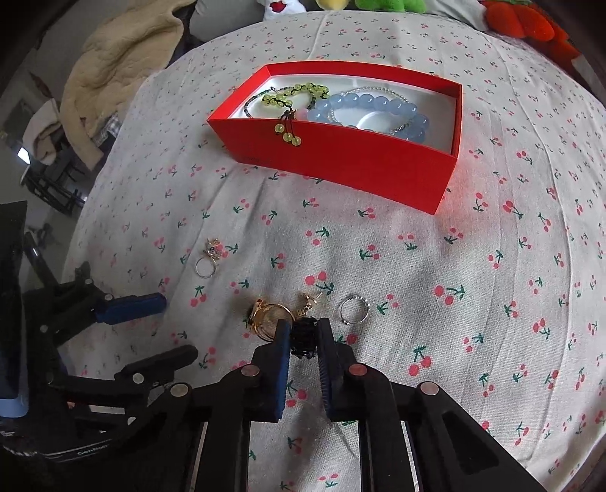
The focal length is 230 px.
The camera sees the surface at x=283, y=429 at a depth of 11.3 cm.
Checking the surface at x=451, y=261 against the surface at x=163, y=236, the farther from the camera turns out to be the surface at x=163, y=236.
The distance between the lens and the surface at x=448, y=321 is 11.1 cm.
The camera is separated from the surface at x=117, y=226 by 22.5 cm.
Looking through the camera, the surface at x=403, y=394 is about 6.7 cm away.
